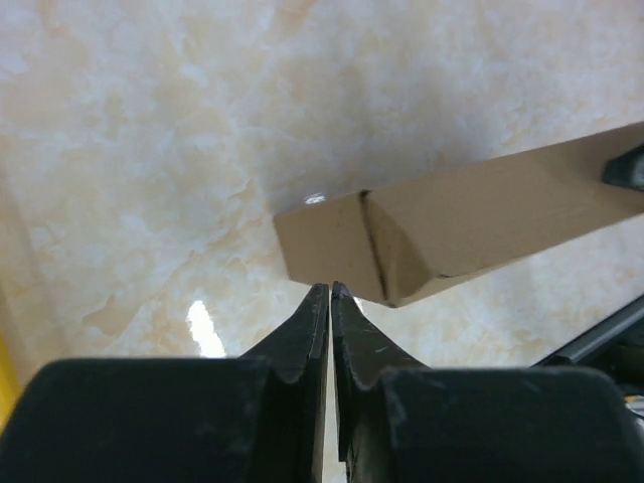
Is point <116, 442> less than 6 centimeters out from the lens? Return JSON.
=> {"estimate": true}
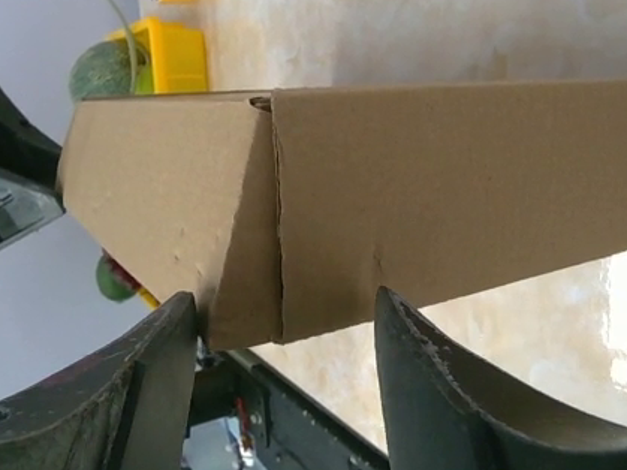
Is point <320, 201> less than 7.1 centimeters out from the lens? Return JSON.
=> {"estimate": false}
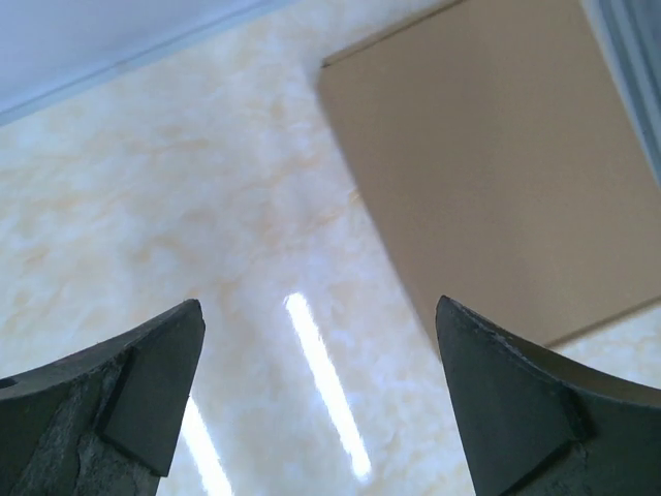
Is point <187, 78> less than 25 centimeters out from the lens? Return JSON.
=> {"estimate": false}
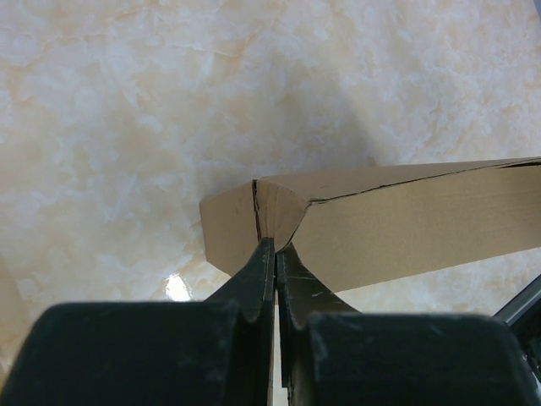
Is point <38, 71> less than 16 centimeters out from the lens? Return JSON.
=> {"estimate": false}
